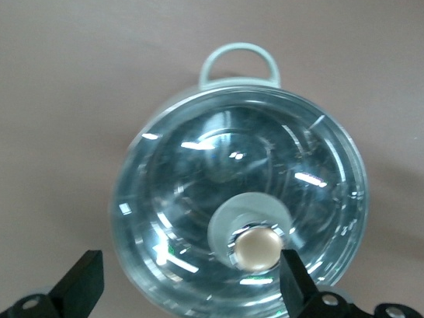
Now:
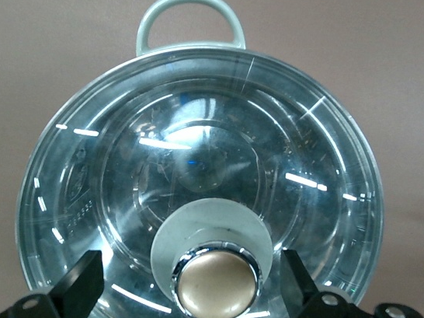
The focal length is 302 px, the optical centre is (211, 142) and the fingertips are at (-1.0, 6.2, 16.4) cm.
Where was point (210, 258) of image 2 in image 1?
[255, 232]
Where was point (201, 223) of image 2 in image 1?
[246, 209]
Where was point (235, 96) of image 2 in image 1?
[260, 112]
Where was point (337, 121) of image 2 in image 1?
[336, 136]
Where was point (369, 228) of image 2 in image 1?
[356, 219]
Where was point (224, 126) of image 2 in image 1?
[248, 133]
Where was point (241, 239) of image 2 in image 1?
[273, 220]
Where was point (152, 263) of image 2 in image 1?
[212, 236]
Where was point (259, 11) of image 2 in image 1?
[283, 40]
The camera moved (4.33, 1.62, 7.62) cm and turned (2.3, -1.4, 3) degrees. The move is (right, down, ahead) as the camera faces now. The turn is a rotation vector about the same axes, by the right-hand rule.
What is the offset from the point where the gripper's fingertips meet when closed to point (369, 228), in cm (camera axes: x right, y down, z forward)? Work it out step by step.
Match in image 1: (356, 219)
Lens distortion: small
Without the rotation = (356, 219) rotated by (-2.3, 1.4, -3) degrees = (371, 225)
Disparity in y = 225 - 228 = -3 px, too small to triangulate
Depth by eye ≈ 19.5 cm
Right of the camera = (x - centre x) × depth / focal length = (369 - 211) × 19.5 / 302 = 10.2 cm
Down from the camera = (y - centre y) × depth / focal length = (228 - 142) × 19.5 / 302 = 5.6 cm
From the fingertips = (right, down, depth) - fingertips = (10.2, 5.6, 19.5) - (-1.0, 6.2, 16.4) = (11.2, -0.6, 3.1) cm
Would the fingertips close on that exact spot? no
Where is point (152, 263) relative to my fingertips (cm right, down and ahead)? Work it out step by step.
Match in image 1: (212, 236)
Lens distortion: small
Without the rotation = (212, 236) rotated by (-2.3, 1.4, -3) degrees = (225, 249)
Disparity in x = 225 - 152 = 73 px
Pixels from centre = 225 - 211 = 14 px
Depth = (focal length × move right - pixels from centre × move ahead) / disparity = (302 × 4.33 - 14 × 7.62) / 73 = (1307.66 - 106.68) / 73 = 1200.98 / 73 = 16.5 cm
Right of the camera = (x - centre x) × depth / focal length = (152 - 211) × 16.5 / 302 = -3.2 cm
Down from the camera = (y - centre y) × depth / focal length = (263 - 142) × 16.5 / 302 = 6.6 cm
From the fingertips = (right, down, depth) - fingertips = (-3.2, 6.6, 16.5) - (-1.0, 6.2, 16.4) = (-2.2, 0.4, 0.1) cm
Would the fingertips close on that exact spot? maybe
